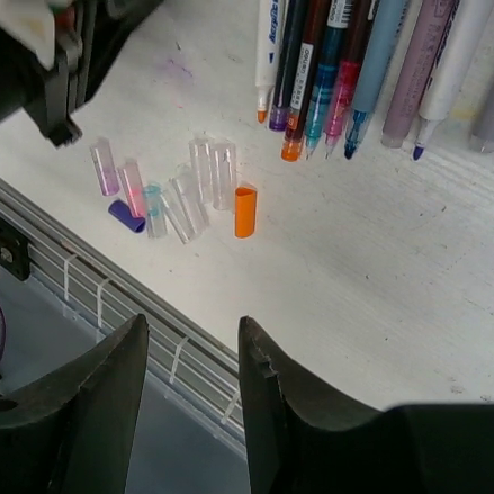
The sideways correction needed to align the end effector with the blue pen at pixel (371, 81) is 7.7 centimeters to the right.
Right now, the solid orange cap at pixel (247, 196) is 13.8 centimeters from the gripper tips.
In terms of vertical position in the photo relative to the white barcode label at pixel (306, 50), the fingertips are further down.
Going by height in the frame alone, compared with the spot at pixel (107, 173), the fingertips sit lower.
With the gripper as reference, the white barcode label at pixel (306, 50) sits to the right.
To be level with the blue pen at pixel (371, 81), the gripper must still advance 10.8 centimeters.
